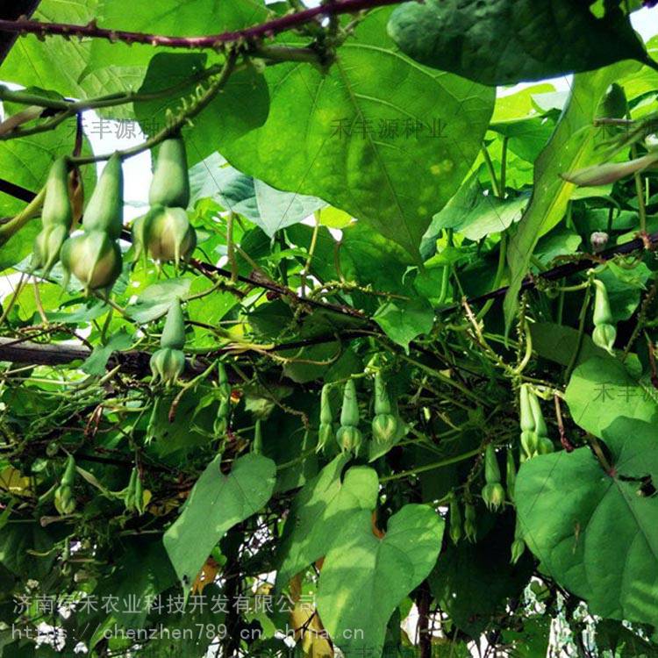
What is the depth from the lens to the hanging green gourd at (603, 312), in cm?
67.0
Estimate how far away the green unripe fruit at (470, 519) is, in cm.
85.1
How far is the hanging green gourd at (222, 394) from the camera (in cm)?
85.4
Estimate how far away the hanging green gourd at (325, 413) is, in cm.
78.3
